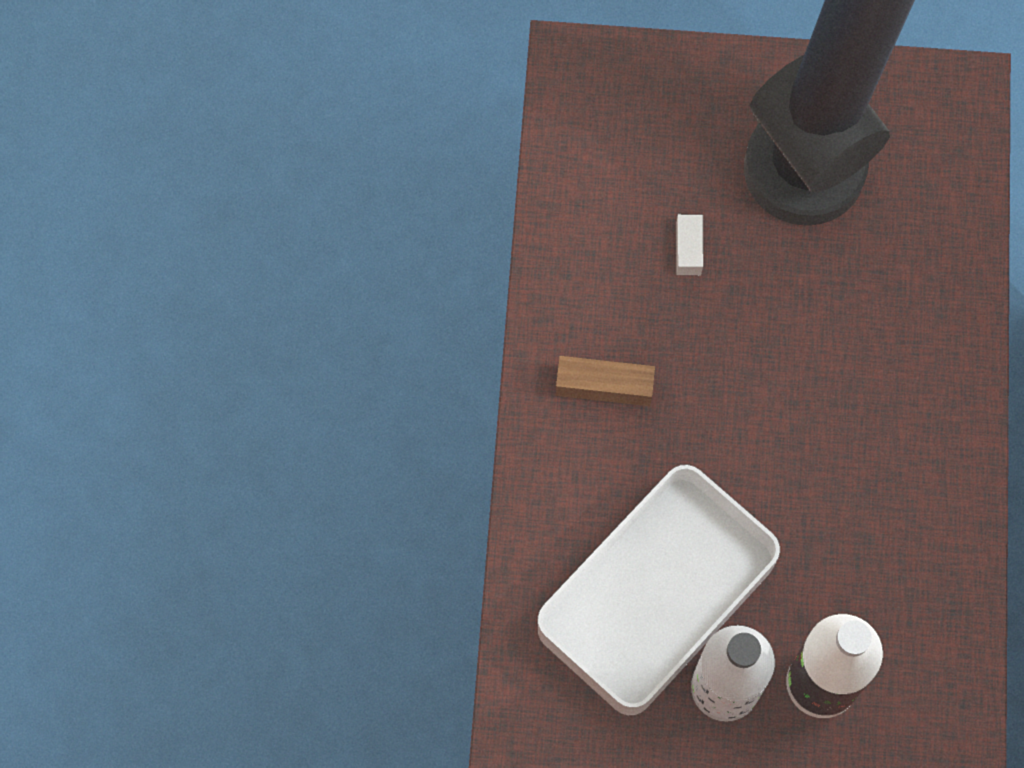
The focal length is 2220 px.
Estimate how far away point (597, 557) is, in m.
2.172
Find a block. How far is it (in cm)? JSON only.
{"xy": [605, 381], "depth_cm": 222.3}
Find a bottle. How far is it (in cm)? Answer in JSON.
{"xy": [732, 673], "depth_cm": 200.5}
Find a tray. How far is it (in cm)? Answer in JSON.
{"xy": [657, 589], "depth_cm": 218.5}
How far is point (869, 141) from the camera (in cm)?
218.0
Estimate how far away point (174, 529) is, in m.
3.020
